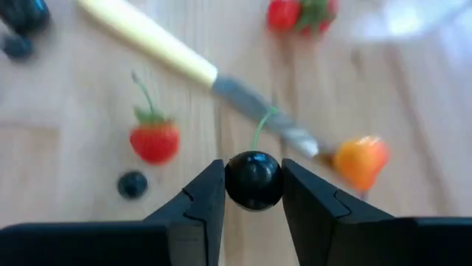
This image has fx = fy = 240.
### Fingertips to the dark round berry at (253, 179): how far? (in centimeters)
Distance from the fingertips to the dark round berry at (253, 179): 1.6 centimeters.

